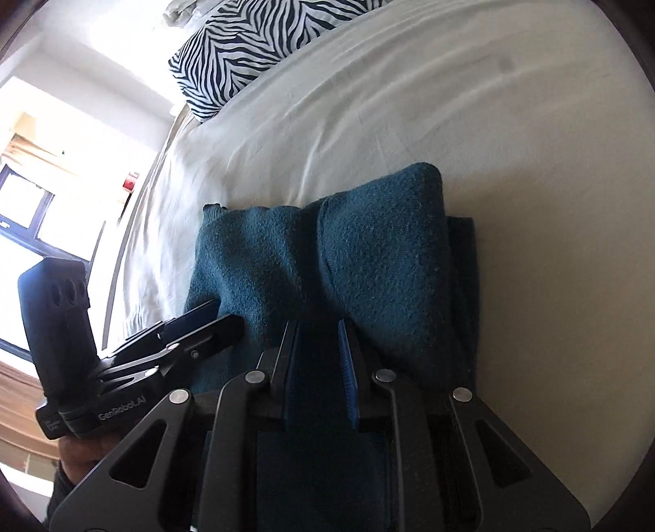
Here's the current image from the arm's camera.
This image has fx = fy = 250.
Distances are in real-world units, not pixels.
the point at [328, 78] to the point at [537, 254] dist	11 in
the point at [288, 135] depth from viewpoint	9 in
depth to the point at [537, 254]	3 in
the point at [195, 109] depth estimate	21 in
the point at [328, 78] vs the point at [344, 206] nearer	The point at [344, 206]
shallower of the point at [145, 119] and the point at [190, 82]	The point at [190, 82]
